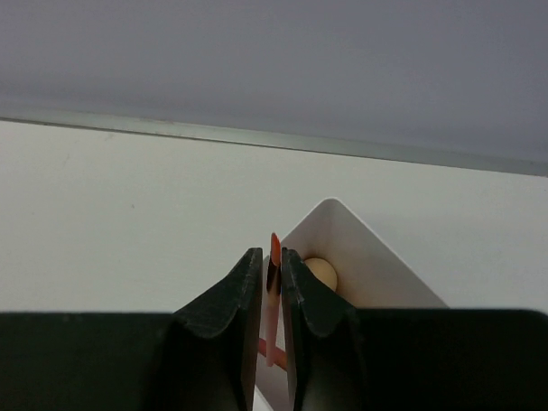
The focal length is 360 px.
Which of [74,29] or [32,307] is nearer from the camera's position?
[32,307]

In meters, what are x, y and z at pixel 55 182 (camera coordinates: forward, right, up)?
(0.367, -0.229, 0.024)

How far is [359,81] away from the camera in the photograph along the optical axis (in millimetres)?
351

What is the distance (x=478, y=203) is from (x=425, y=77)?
138mm

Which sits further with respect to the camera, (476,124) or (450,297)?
(476,124)

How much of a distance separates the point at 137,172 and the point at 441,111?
32.5 cm

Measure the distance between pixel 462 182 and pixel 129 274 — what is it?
0.344m

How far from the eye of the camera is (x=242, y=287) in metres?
0.098

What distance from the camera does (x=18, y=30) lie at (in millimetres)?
347

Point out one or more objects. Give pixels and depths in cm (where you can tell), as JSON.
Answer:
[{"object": "beige egg-shaped sponge", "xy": [321, 273]}, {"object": "white plastic tray", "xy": [368, 253], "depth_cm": 20.9}]

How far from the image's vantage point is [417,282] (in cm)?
18.5

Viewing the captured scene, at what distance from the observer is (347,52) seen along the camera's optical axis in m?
0.324

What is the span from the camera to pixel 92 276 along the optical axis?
12.49 inches

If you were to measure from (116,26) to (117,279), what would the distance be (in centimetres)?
23.4

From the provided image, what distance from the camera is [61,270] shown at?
320 mm

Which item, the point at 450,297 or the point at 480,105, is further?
the point at 480,105

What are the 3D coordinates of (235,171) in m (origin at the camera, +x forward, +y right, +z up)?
(0.377, -0.041, 0.036)

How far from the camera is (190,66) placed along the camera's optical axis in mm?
360
